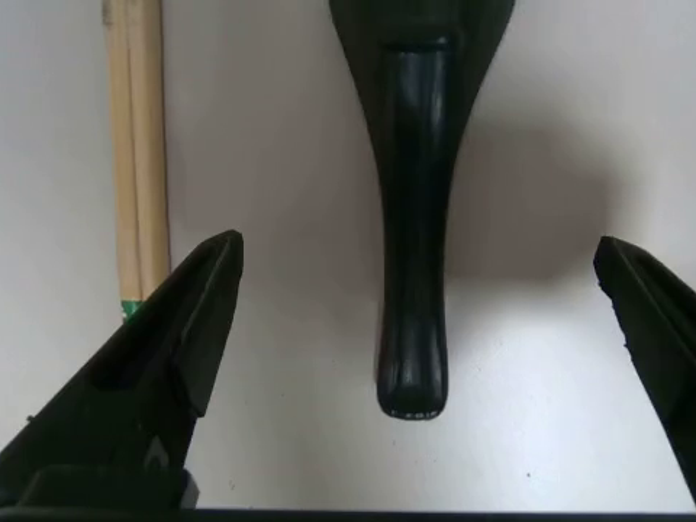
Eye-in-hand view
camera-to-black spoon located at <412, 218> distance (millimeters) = 127
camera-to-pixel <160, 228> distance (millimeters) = 150
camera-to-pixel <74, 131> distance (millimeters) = 149
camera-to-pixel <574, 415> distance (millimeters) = 158
